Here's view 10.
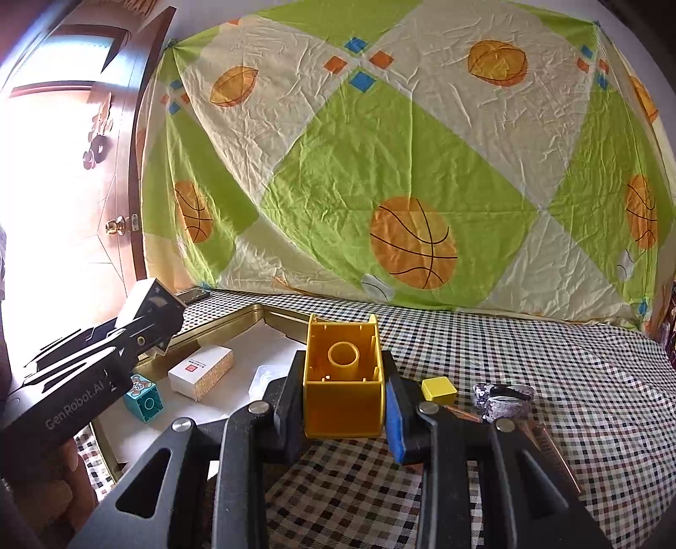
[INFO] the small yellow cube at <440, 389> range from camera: 22.7 cm
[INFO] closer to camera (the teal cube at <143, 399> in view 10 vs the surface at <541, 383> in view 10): The teal cube at <143, 399> in view 10
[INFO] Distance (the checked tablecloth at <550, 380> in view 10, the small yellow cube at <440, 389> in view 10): 17.1 cm
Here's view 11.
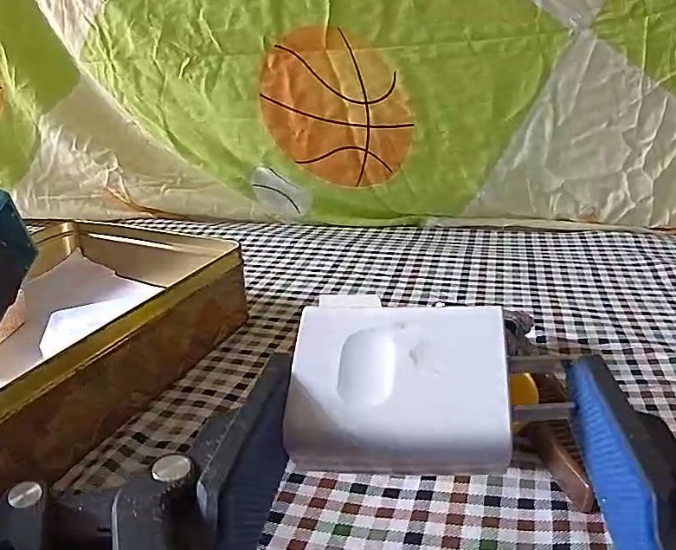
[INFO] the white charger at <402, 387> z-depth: 10.7 cm
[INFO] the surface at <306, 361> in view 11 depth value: 11.4 cm
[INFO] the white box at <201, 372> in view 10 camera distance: 23.5 cm
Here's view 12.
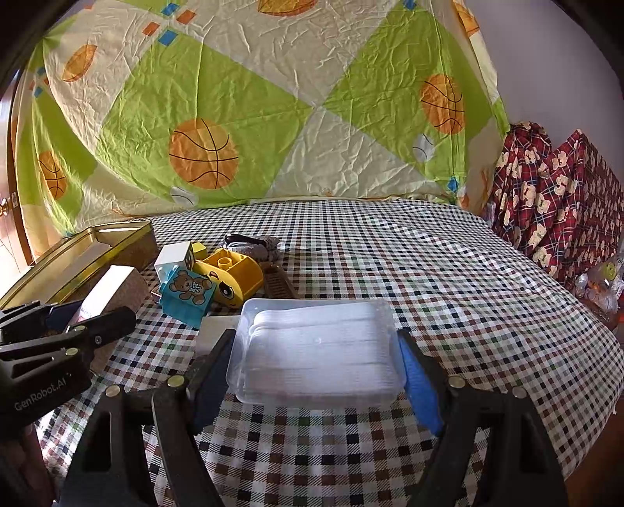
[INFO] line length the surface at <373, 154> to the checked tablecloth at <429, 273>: 32.0 cm
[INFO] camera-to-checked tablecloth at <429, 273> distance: 25.7 cm
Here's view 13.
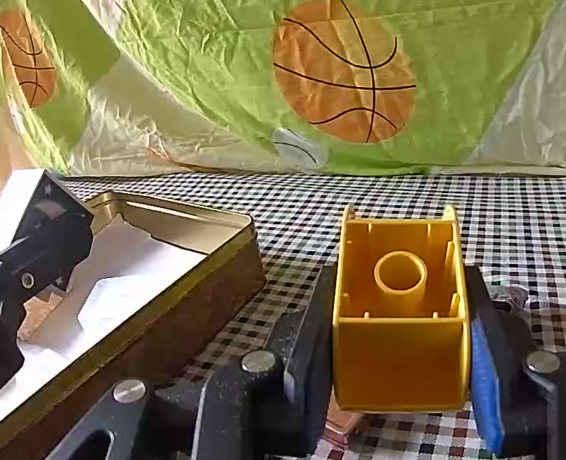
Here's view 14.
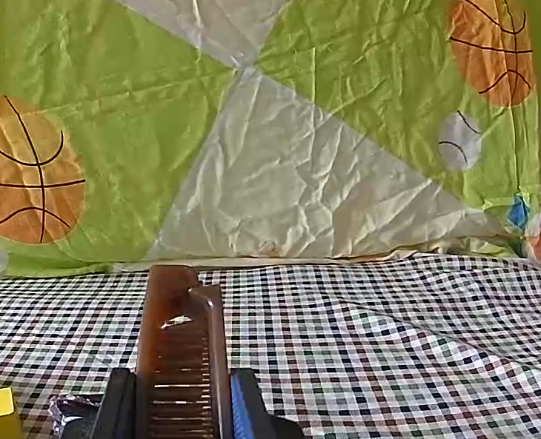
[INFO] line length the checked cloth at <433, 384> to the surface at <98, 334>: 26.2 cm
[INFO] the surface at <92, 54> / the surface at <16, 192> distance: 15.6 cm
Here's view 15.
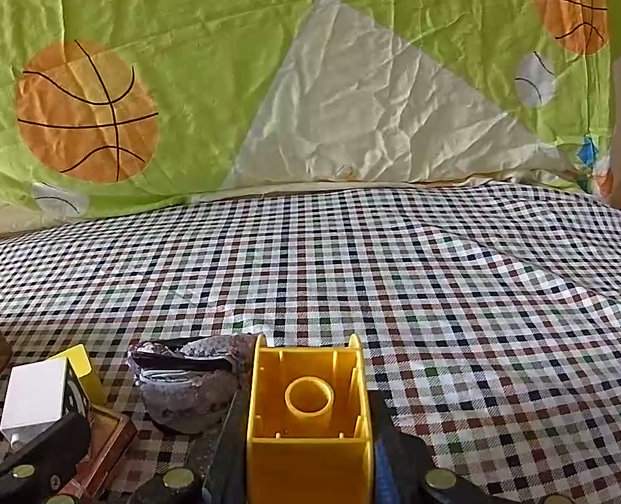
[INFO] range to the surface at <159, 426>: 17.6 cm
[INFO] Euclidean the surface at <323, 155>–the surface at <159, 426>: 30.5 cm
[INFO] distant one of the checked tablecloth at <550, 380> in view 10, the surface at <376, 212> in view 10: The surface at <376, 212> in view 10
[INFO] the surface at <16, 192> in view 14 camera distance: 40.0 cm
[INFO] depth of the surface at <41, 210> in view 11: 60.2 cm
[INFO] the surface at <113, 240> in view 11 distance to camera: 41.4 cm
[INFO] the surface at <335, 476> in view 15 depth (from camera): 8.8 cm
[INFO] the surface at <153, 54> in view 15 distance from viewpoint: 32.1 cm
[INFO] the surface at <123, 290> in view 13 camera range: 29.9 cm
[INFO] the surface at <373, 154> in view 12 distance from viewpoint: 46.0 cm
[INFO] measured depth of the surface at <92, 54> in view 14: 38.8 cm
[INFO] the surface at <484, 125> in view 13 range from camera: 40.6 cm
